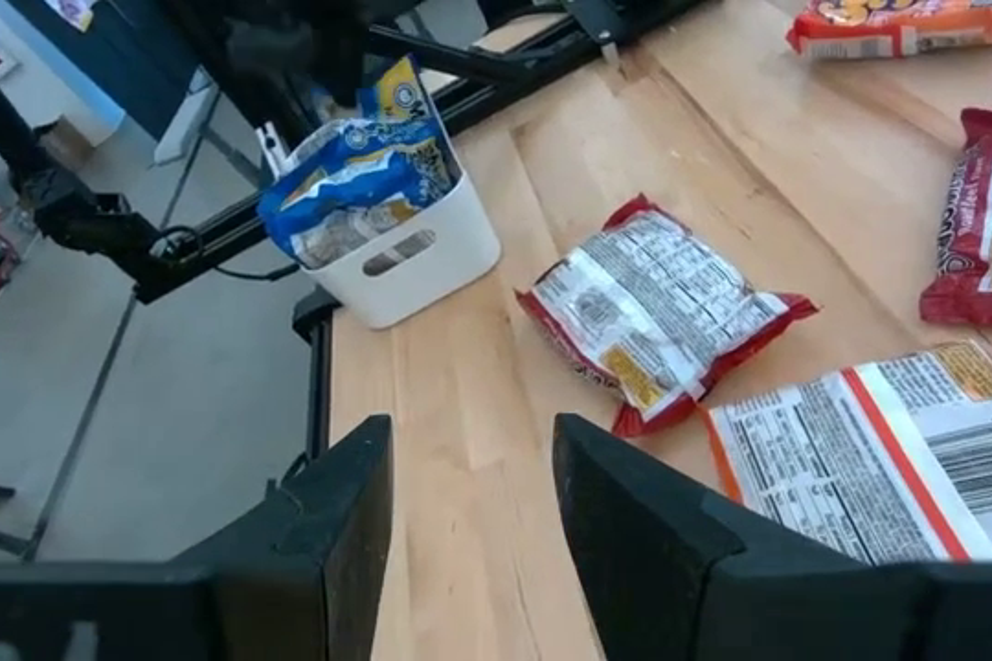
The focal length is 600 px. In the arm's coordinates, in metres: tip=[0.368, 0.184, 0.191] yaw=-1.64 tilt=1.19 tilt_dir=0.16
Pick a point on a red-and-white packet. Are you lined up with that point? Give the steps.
Red-and-white packet: pixel (645, 309)
Where the gripper would land if lowered straight down: below the picture
Error right in the picture ≈ 0.032 m
Error up in the picture ≈ 0.163 m
Picture right, in the arm's axes = (cos(yaw), sin(yaw)) = (cos(-1.64), sin(-1.64)) = (-0.069, -0.998)
Picture up, in the arm's axes = (-sin(yaw), cos(yaw)) = (0.998, -0.069)
Move = error right * picture right + error up * picture up = 0.032 * (-0.069, -0.998) + 0.163 * (0.998, -0.069) = (0.160, -0.043) m
New position = tip + move = (0.368, 0.184) + (0.160, -0.043) = (0.528, 0.141) m
Length of the move = sqrt(0.160^2 + (-0.043)^2) = 0.166 m
Lined up (within 0.02 m)? 0.166 >= 0.02, so no
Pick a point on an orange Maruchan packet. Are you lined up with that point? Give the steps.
Orange Maruchan packet: pixel (845, 28)
Where the gripper would land if lowered straight down: below the picture
Error right in the picture ≈ 0.205 m
Error up in the picture ≈ 0.343 m
Picture right, in the arm's axes = (cos(yaw), sin(yaw)) = (cos(-1.64), sin(-1.64)) = (-0.069, -0.998)
Picture up, in the arm's axes = (-sin(yaw), cos(yaw)) = (0.998, -0.069)
Move = error right * picture right + error up * picture up = 0.205 * (-0.069, -0.998) + 0.343 * (0.998, -0.069) = (0.328, -0.228) m
New position = tip + move = (0.368, 0.184) + (0.328, -0.228) = (0.696, -0.044) m
Length of the move = sqrt(0.328^2 + (-0.228)^2) = 0.399 m
Lined up (within 0.02 m)? 0.399 >= 0.02, so no
